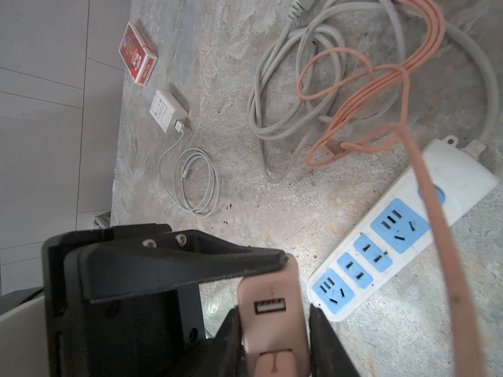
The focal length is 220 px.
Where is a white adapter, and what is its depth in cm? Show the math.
Location: (169, 113)
Opposite edges: (157, 121), (178, 102)
Span in pixels = sqrt((178 - 157)^2 + (121 - 102)^2) = 28 px
Actual span: about 5.0 cm
Depth = focal length * actual span / span in pixels = 220 * 5.0 / 28 = 39.3 cm
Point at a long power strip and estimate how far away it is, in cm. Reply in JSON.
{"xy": [392, 235], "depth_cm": 19.9}
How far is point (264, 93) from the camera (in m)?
0.294
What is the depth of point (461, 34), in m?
0.185
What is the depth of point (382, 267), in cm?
20.5
